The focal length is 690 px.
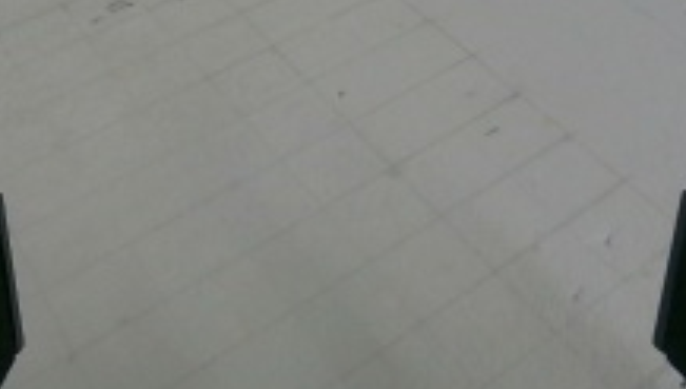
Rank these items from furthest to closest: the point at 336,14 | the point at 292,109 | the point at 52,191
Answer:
1. the point at 336,14
2. the point at 292,109
3. the point at 52,191

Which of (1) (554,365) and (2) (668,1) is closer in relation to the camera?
(1) (554,365)

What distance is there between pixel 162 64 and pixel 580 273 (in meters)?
0.13

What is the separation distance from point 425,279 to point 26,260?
9.9cm

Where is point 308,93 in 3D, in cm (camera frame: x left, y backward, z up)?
(1.1, -20.5, 3.0)

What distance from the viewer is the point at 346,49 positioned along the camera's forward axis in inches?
8.54

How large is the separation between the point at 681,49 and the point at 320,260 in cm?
13.6

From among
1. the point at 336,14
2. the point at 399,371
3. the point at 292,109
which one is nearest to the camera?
the point at 399,371

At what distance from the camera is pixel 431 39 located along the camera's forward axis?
0.22m

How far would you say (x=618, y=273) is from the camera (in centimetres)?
17.6

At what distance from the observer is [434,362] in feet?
0.52

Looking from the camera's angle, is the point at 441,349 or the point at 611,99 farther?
the point at 611,99

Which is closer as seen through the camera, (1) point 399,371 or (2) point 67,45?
(1) point 399,371

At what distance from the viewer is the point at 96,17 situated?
21.9cm

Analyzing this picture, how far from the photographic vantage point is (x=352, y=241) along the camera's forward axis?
0.576ft

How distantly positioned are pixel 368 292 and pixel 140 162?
72 millimetres

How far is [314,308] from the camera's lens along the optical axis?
164 mm

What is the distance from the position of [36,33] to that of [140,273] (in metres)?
0.10

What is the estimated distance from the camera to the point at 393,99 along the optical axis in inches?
8.08

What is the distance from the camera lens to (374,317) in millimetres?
164

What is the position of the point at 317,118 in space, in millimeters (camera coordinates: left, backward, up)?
(8, -199, 22)

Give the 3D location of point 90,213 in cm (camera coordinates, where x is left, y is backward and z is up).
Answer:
(6.7, -17.5, -0.5)

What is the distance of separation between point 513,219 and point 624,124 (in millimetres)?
49
